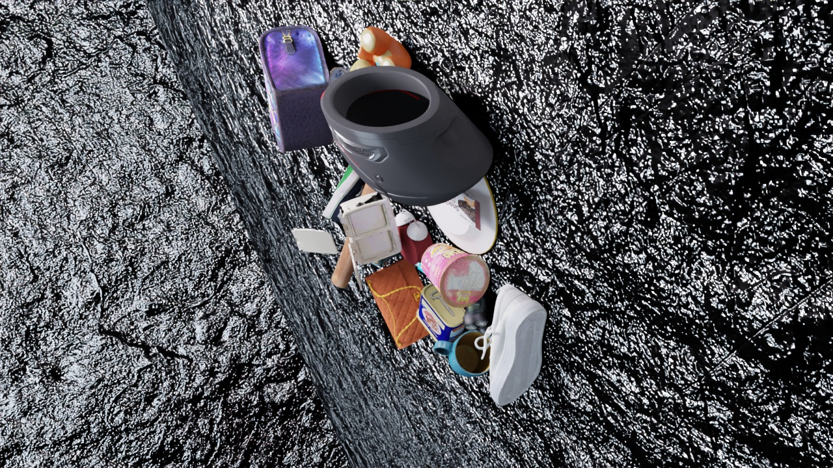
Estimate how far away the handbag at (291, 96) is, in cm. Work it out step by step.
Edge pixels: (288, 26), (308, 148)
Actual size ~ 26.3 cm
Size in pixels = sqrt((308 - 288)**2 + (148 - 26)**2) = 124 px
Focal length ~ 600 px
Depth = focal length * actual size / size in pixels = 600 * 26.3 / 124 = 127.3 cm
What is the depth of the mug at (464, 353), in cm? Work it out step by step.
Edge pixels: (439, 353), (489, 353)
Actual size ~ 9.8 cm
Size in pixels = 489 - 439 = 50 px
Depth = focal length * actual size / size in pixels = 600 * 9.8 / 50 = 117.6 cm
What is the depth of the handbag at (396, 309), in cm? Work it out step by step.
Edge pixels: (386, 267), (420, 339)
Actual size ~ 17.5 cm
Size in pixels = sqrt((420 - 386)**2 + (339 - 267)**2) = 80 px
Depth = focal length * actual size / size in pixels = 600 * 17.5 / 80 = 131.2 cm
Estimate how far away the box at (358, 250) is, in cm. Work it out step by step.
Edge pixels: (299, 249), (390, 201)
Actual size ~ 19.1 cm
Size in pixels = sqrt((390 - 299)**2 + (249 - 201)**2) = 103 px
Depth = focal length * actual size / size in pixels = 600 * 19.1 / 103 = 111.3 cm
